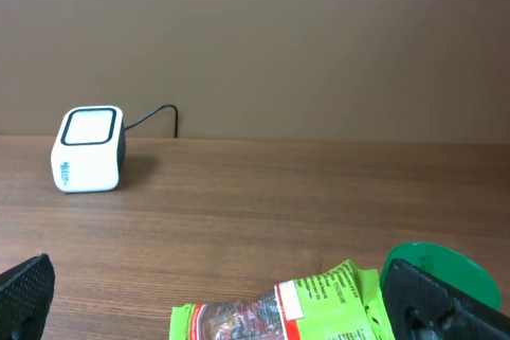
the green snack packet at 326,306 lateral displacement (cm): right: 7.2
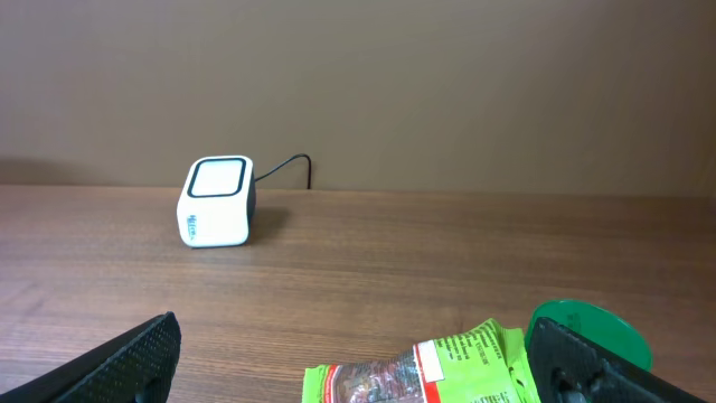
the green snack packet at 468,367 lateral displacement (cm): right: 7.2
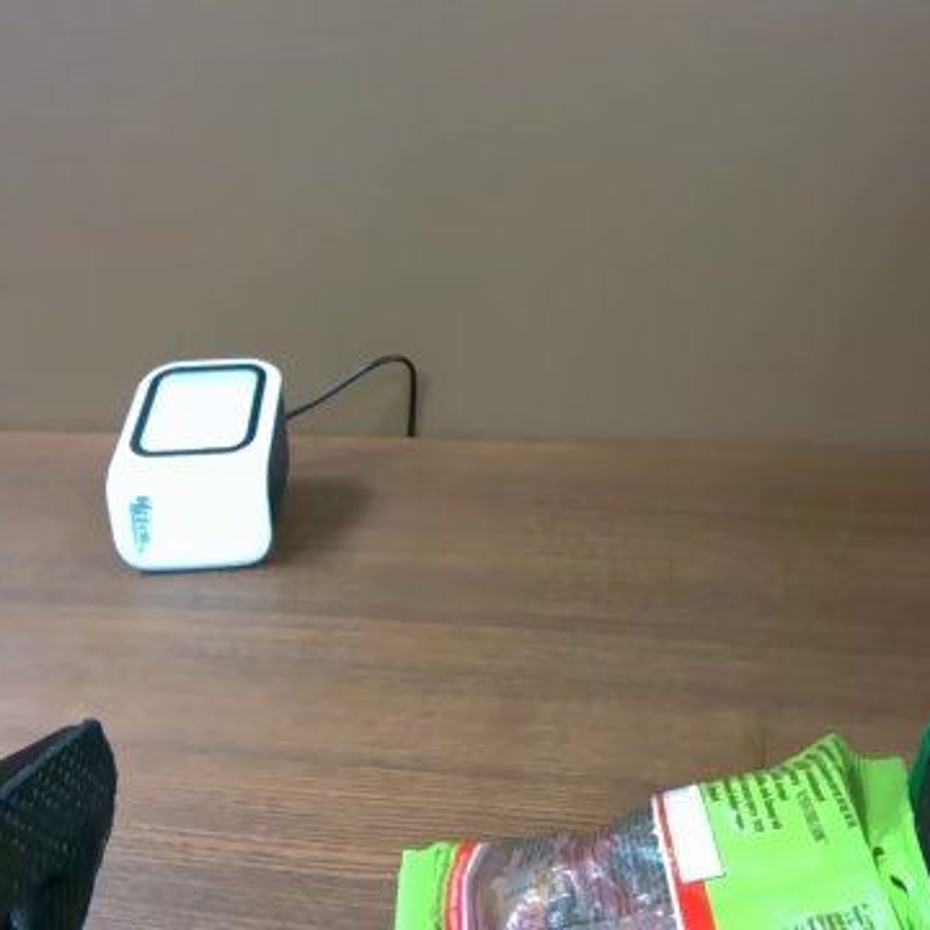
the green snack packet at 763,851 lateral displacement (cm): right: 6.8
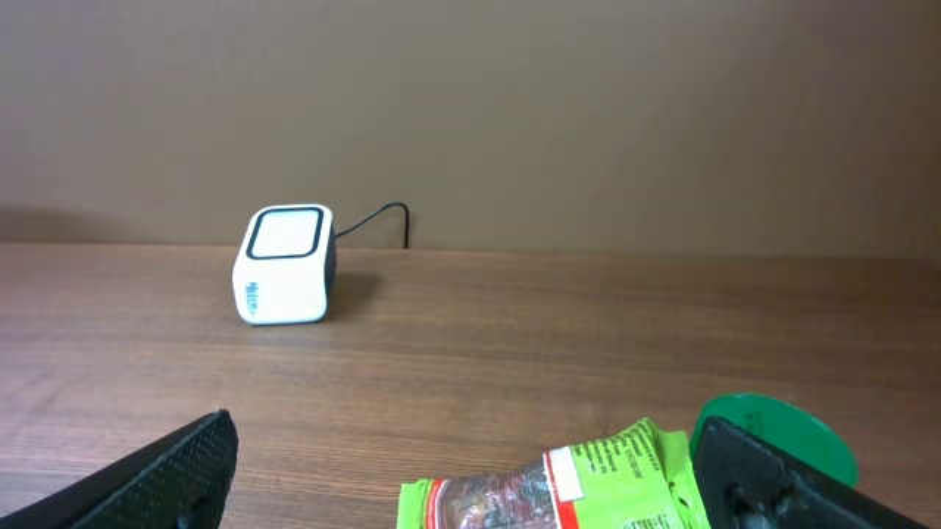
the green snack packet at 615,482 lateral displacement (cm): right: 7.2
